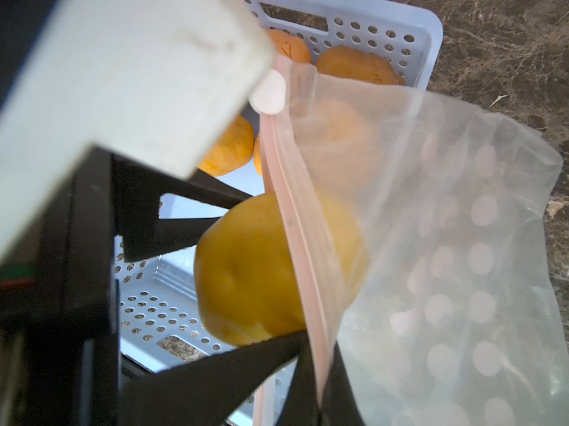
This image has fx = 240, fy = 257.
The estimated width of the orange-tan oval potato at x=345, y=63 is 2.5 centimeters.
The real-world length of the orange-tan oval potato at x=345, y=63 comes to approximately 6.7 centimeters.
